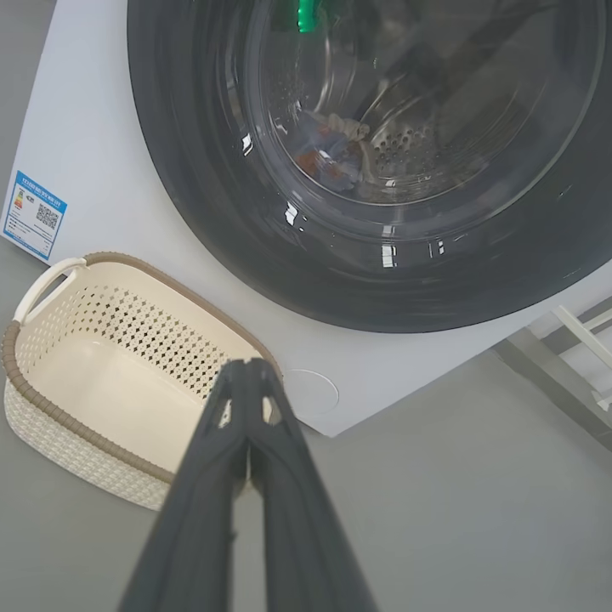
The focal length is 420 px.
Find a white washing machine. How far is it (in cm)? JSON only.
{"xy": [389, 167], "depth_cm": 43.9}
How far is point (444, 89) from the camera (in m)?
0.389
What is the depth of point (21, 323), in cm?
37.9
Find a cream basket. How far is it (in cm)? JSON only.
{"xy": [117, 349], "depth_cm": 56.9}
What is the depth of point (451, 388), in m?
1.090
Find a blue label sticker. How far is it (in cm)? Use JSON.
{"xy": [38, 209], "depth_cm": 51.4}
